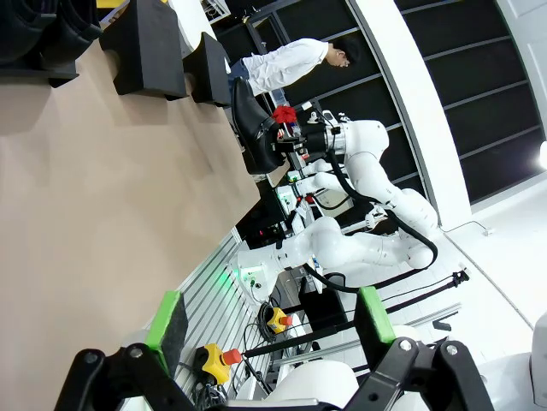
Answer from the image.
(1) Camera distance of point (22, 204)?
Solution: I'd estimate 10.9 in.
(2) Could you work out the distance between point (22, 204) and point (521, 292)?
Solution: 133.9 in
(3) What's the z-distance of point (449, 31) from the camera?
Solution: That's 132.8 in.
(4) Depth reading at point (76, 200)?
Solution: Maybe 14.5 in.
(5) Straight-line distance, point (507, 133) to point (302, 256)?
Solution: The distance is about 171.5 in.
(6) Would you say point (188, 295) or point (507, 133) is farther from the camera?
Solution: Point (507, 133), it's more distant.
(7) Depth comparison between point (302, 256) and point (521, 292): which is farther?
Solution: I'd go with point (521, 292).
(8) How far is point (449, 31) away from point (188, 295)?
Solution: 184.0 in or so.
